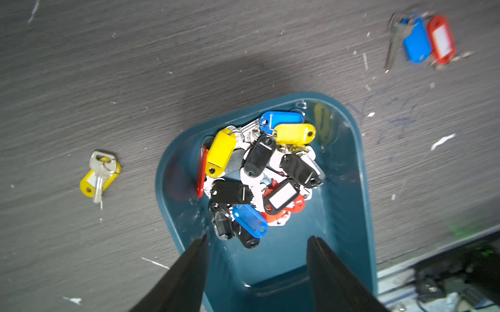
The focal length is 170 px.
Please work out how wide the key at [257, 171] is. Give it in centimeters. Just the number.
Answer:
2.2
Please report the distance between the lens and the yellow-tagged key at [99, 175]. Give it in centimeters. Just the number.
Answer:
18.0
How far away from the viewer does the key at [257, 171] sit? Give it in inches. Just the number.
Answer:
7.2
